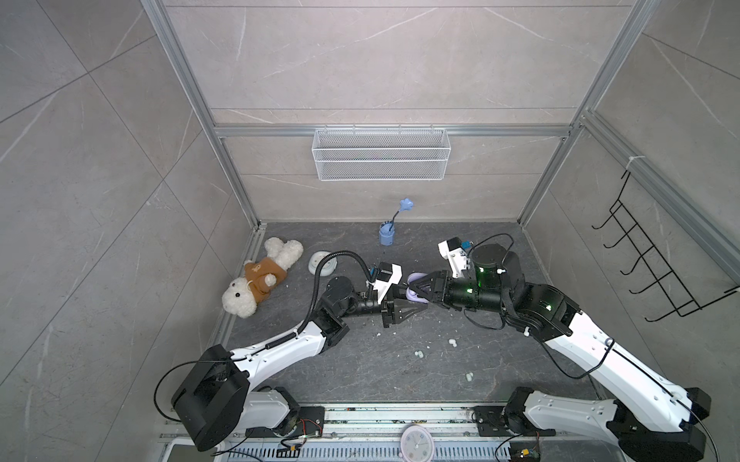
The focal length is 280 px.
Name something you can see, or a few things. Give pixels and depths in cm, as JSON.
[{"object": "white wire mesh basket", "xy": [357, 158], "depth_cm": 89.9}, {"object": "blue cup holder", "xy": [387, 228], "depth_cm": 108.8}, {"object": "white plush bear toy", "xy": [283, 255], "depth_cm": 98.6}, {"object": "black wire hook rack", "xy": [633, 234], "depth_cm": 74.0}]
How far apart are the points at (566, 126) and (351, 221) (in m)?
0.853
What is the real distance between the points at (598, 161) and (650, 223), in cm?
25.4
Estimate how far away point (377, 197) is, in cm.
117.3
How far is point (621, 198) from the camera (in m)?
0.780
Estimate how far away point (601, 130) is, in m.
0.812
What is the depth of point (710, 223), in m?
0.562
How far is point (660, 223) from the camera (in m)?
0.680
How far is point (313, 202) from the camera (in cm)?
119.2
